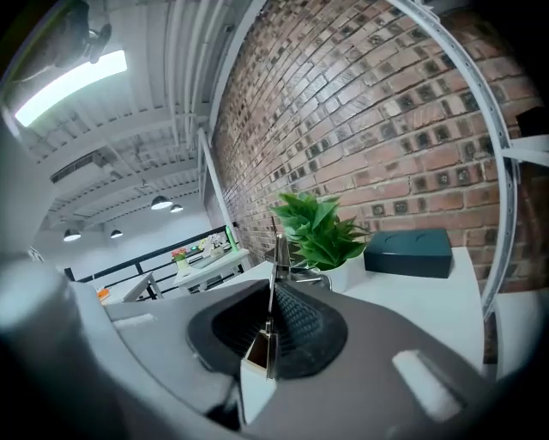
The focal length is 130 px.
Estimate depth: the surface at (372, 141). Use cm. 32 cm.
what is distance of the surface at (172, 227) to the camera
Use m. 3.86 m.
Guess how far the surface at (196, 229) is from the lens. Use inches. 167 in.
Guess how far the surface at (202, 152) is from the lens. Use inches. 85 in.
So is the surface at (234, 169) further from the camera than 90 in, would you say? No.
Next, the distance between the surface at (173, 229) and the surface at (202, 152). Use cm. 317 cm.
